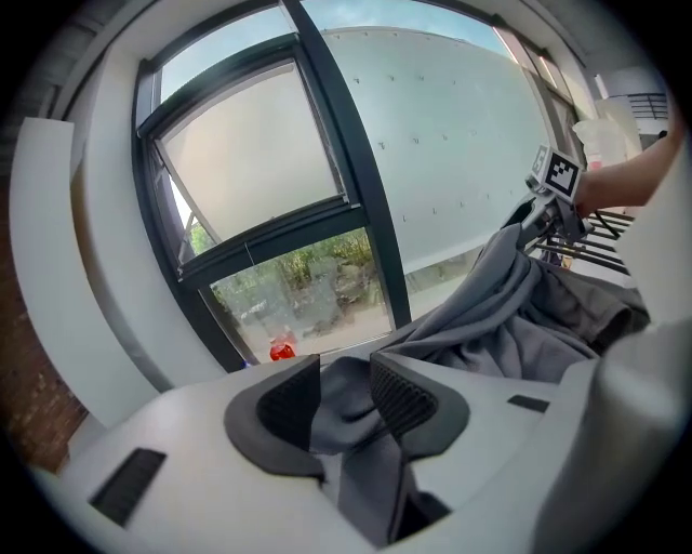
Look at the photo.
Which one is closer to the lens, pixel (x=273, y=262) or pixel (x=211, y=253), in this image?
pixel (x=211, y=253)
What distance separates pixel (x=340, y=214) from the camera? (in cm)
around 53 centimeters
What is the distance between the camera and pixel (x=349, y=196)? (in cm)
around 52 centimeters
Is pixel (x=303, y=255) farther from the camera than pixel (x=307, y=210), or is it the other way around?
pixel (x=303, y=255)
